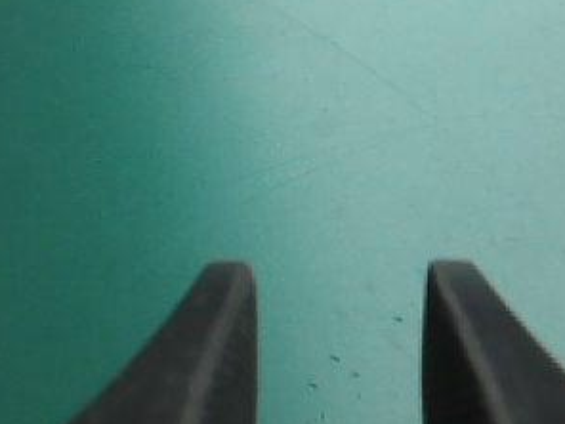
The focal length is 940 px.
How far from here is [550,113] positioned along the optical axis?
43.5cm

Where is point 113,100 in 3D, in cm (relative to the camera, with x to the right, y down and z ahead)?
(-8.5, -5.6, 47.9)

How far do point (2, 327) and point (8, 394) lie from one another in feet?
0.101

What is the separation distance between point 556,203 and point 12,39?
0.302m

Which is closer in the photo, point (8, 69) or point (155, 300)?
point (155, 300)

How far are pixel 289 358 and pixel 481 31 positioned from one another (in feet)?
0.665

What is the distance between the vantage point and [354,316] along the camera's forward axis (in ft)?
1.265

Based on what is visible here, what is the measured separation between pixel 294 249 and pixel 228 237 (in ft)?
0.100

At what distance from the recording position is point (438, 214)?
0.409m

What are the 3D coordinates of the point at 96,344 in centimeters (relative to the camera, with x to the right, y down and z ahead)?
(-7.4, 5.2, 39.4)

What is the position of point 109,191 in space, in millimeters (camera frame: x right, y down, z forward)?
(-79, -10, 442)

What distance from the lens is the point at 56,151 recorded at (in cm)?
46.1

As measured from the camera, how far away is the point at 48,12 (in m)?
0.528

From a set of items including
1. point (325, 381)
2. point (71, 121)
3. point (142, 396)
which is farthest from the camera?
point (71, 121)

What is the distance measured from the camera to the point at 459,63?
462 millimetres

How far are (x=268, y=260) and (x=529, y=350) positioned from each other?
1.029 ft

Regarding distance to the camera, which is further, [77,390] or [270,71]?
[270,71]

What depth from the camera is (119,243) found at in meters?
0.423

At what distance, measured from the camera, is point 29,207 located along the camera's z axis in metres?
0.442

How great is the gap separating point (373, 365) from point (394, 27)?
0.193 meters

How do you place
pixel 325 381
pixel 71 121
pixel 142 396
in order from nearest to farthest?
pixel 142 396, pixel 325 381, pixel 71 121

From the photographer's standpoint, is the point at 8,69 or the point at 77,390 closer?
the point at 77,390

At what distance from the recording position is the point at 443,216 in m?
0.408
